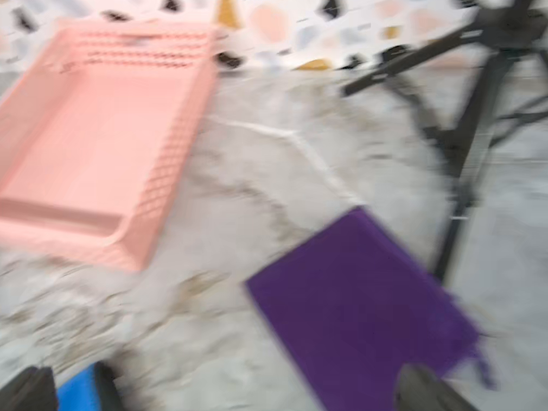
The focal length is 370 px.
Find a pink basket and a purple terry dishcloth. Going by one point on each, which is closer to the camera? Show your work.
Pink basket: at (60, 179), depth ≈ 48.9 cm
Purple terry dishcloth: at (361, 313), depth ≈ 33.0 cm
Comparison: 33.0 < 48.9
Answer: purple terry dishcloth
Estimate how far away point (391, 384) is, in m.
0.293
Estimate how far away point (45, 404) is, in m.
0.091
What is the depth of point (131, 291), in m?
0.382
